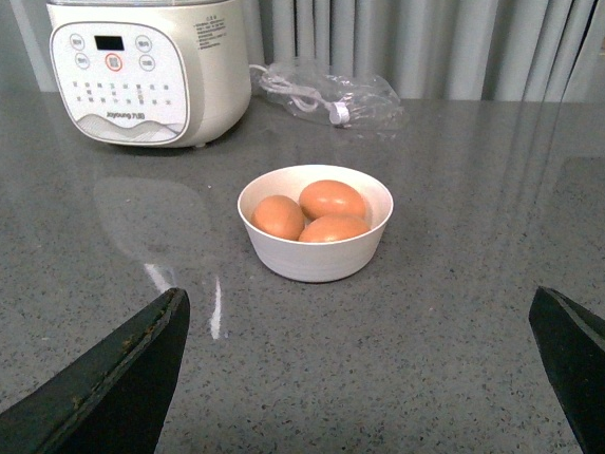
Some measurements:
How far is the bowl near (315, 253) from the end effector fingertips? Roughly 18.3cm
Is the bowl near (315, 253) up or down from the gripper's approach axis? Down
